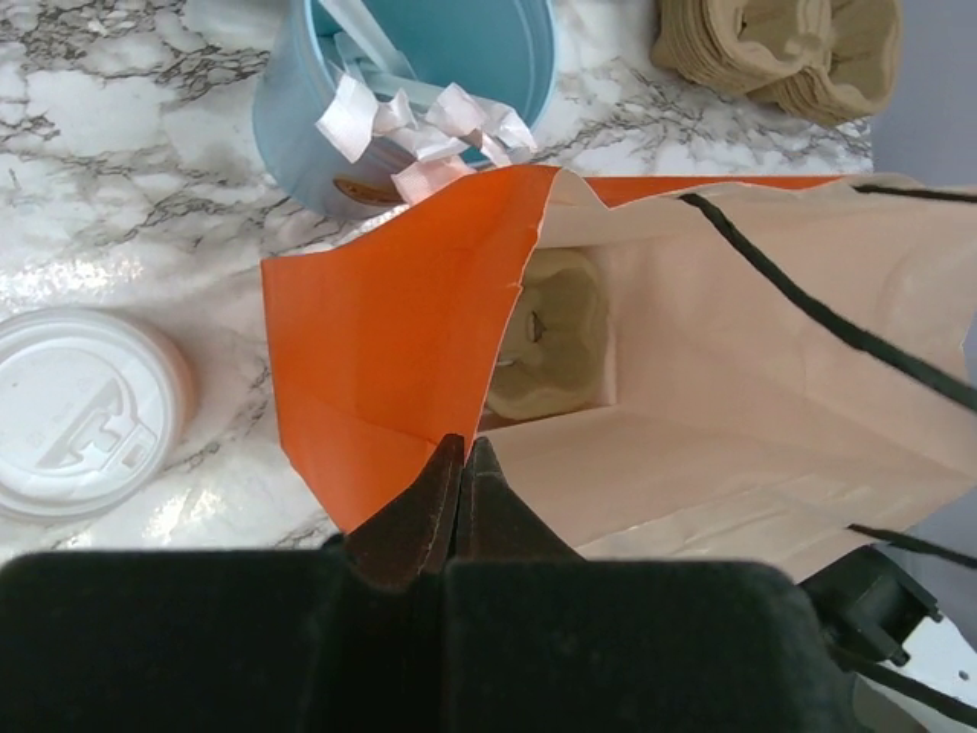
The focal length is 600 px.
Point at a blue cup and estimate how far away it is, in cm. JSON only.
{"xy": [493, 46], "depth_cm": 27.9}
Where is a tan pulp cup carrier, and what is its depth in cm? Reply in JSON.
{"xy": [815, 57], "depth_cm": 44.3}
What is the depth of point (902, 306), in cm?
22.5
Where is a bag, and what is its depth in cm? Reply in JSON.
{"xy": [699, 396], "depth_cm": 33.5}
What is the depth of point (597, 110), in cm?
44.4
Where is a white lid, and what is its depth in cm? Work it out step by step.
Pixel: (96, 390)
Endpoints: (96, 312), (96, 510)
Span in pixels = 510 - 312 = 198 px
Physical span ≈ 9.3 cm
Depth = focal length * physical span / span in pixels = 600 * 9.3 / 198 = 28.2 cm
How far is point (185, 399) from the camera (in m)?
0.30
